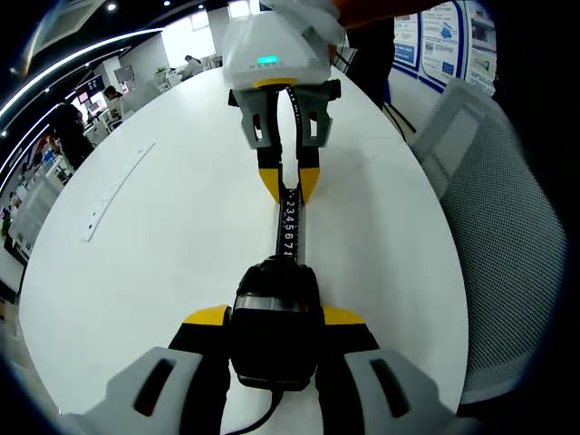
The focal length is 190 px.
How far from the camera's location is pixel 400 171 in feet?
0.804

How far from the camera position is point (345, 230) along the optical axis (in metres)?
0.195

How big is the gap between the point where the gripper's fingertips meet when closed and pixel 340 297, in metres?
0.062

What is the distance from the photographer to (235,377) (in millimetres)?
117

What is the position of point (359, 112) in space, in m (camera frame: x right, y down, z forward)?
(0.180, -0.256, 0.373)

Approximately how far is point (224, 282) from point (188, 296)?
1.65 inches

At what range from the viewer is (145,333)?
13.5cm

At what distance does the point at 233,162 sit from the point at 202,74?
1.504m

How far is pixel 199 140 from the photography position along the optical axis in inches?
13.39

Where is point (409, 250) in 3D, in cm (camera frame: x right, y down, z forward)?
(13.6, 3.2, 17.2)

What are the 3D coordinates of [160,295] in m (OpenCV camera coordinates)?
(-0.129, 0.079, 0.162)

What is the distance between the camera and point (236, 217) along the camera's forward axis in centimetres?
21.5

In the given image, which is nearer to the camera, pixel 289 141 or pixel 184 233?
pixel 184 233

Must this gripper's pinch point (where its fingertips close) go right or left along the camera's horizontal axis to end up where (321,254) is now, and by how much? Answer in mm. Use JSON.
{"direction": "right", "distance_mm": 34}

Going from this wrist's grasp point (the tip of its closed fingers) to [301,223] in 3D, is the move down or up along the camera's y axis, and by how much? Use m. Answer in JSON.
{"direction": "up", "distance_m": 0.056}

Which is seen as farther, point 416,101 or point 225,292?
point 416,101

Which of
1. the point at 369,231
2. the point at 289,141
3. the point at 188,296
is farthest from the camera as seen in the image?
the point at 289,141

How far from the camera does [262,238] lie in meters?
0.196

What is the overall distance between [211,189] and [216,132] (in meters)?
0.182

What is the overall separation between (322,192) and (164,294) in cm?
21.5

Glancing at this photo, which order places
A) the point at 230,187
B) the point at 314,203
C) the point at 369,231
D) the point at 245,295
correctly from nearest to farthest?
1. the point at 245,295
2. the point at 369,231
3. the point at 314,203
4. the point at 230,187

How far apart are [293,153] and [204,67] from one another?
5335 mm

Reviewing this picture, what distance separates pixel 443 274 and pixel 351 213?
0.440ft

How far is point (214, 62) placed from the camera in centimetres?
365.3

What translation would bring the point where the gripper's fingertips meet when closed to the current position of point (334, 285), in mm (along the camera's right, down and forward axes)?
(44, -1, 47)

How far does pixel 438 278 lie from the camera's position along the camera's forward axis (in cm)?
14.8

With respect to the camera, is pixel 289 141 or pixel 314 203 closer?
pixel 314 203
